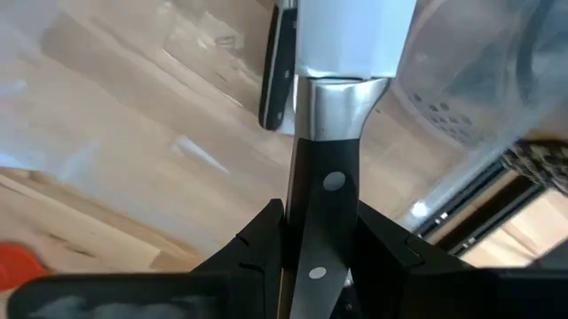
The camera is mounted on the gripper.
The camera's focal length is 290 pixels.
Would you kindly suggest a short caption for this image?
Gripper holding a black-handled knife
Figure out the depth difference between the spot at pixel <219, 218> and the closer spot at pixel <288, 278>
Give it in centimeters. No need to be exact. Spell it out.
twenty-three centimetres
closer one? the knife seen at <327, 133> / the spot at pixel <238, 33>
the knife seen at <327, 133>
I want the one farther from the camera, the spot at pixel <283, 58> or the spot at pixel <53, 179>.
the spot at pixel <53, 179>
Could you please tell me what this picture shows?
A black gripper is holding a knife by its dark handle above a pale wooden surface, with some clear plastic items and a bit of something red around it.
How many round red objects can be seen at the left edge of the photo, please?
Just one
